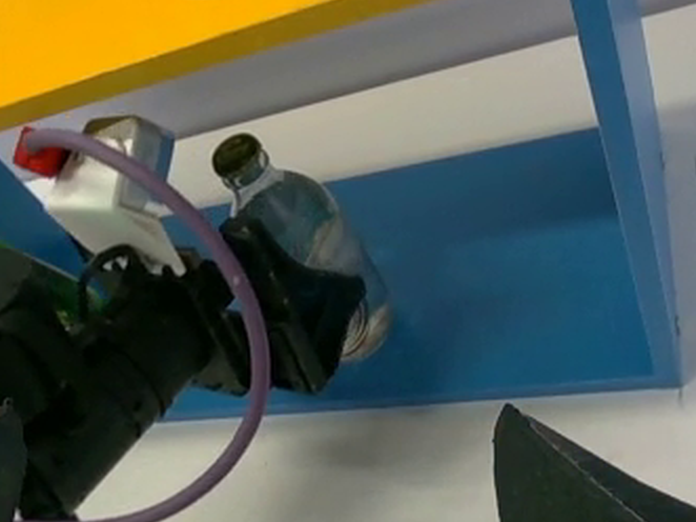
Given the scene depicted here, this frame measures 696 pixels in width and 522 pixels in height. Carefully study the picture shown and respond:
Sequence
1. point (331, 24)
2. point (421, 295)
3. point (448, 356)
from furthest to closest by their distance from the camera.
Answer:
point (421, 295) > point (448, 356) > point (331, 24)

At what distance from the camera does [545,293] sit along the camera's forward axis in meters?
0.504

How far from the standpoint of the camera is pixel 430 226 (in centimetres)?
57.7

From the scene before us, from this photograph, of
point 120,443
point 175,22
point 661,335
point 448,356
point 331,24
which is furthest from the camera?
point 448,356

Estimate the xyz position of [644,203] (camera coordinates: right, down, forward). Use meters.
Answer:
(0.119, -0.023, 0.344)

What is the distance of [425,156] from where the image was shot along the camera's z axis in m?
0.635

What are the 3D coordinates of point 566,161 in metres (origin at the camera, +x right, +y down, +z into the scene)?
(0.143, -0.065, 0.564)

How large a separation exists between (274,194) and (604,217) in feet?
0.697

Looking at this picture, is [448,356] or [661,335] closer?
[661,335]

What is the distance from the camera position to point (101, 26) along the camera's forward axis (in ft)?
1.162

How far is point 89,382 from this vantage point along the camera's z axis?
344 mm

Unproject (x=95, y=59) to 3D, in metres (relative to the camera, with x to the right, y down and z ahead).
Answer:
(-0.104, -0.082, 0.339)

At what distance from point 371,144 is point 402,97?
2.01 inches

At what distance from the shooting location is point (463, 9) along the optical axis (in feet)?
2.218

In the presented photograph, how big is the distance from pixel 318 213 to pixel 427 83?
27.5 cm

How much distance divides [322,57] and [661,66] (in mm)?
272

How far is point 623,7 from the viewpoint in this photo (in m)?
0.320

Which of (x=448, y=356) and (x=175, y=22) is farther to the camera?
(x=448, y=356)

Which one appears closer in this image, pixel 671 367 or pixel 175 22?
pixel 175 22

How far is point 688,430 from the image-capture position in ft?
1.402

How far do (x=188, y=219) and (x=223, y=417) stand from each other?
22.9cm

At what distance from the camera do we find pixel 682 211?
0.515 meters

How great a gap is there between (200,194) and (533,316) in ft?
1.108
